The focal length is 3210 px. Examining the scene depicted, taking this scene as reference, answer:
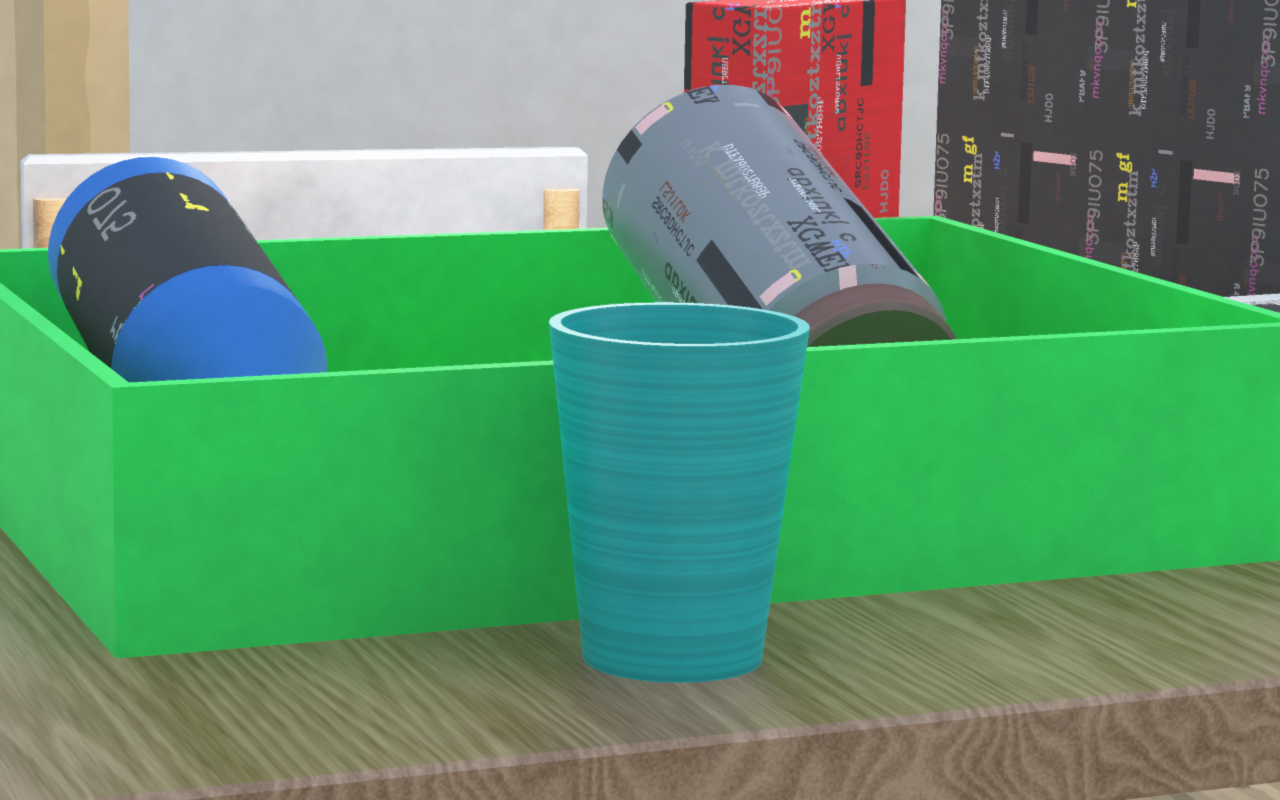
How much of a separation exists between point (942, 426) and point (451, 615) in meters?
0.160

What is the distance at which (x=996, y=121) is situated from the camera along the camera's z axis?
1.468 m

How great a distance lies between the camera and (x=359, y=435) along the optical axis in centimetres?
88.6

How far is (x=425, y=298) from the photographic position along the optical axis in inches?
45.54

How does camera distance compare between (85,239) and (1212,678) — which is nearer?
(1212,678)

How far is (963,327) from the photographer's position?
1207 millimetres

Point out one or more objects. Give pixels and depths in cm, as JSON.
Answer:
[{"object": "bottle", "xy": [174, 279], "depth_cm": 97.4}]

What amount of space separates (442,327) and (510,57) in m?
3.363

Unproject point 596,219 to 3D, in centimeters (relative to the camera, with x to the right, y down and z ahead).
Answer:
(-6.1, -25.1, 446.7)

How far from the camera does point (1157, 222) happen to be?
1415 mm

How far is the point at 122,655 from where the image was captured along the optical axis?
872 millimetres

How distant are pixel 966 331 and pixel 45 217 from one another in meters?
1.230

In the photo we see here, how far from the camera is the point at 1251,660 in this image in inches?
35.11

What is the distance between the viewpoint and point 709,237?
106.0 centimetres

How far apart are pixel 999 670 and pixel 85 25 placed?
2.694 metres

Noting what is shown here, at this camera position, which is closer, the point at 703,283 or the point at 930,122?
the point at 703,283

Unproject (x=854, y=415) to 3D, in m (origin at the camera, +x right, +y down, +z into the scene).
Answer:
(0.063, 0.005, 0.943)

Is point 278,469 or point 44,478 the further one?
point 44,478
